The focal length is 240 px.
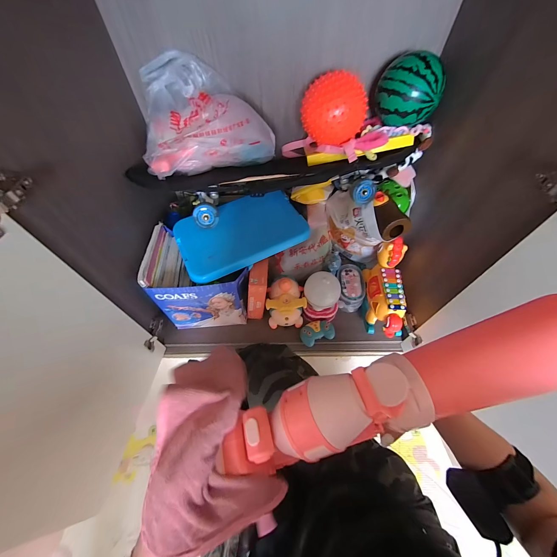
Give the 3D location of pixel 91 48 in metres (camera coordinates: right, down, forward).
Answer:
(-0.410, -0.506, 0.537)

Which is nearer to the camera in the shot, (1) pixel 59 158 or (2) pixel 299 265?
(1) pixel 59 158

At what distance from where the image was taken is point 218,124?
560 millimetres

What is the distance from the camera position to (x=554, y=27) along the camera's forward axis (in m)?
0.389

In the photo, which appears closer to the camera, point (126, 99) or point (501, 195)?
point (501, 195)

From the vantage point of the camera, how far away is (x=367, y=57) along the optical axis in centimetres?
62.2

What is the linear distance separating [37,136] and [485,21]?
889 millimetres

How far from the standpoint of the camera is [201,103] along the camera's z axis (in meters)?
0.572

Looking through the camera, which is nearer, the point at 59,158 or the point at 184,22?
the point at 59,158

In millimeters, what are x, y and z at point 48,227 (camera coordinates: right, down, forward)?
(-392, -87, 416)

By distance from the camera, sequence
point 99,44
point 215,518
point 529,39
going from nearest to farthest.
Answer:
point 215,518
point 529,39
point 99,44

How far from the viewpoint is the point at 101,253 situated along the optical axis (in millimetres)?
553

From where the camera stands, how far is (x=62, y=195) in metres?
0.456

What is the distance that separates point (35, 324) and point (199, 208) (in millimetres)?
404

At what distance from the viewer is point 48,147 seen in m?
0.445

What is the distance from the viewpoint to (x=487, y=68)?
502 mm

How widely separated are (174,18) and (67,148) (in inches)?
15.52

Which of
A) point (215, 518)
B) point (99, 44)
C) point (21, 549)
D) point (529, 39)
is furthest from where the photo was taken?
point (21, 549)

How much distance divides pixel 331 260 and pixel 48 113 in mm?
738

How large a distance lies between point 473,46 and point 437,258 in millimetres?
468

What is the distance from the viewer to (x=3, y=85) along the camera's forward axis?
0.374 metres

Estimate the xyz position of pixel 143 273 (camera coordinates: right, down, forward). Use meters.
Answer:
(-0.357, -0.014, 0.645)

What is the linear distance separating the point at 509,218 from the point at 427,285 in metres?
0.285
